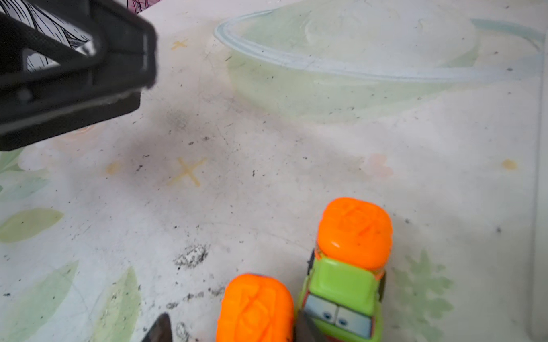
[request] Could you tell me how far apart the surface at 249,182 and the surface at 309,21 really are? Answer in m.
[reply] They're about 0.192m apart.
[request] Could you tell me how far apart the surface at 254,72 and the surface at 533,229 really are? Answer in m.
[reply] They're about 0.196m apart.
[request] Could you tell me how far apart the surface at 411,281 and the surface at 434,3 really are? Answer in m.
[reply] They're about 0.244m apart.
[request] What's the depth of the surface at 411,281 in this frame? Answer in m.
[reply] Its depth is about 0.127m.
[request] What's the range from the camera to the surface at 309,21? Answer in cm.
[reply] 28.1cm, roughly.
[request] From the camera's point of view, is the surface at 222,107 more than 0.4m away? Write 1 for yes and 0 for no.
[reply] 0
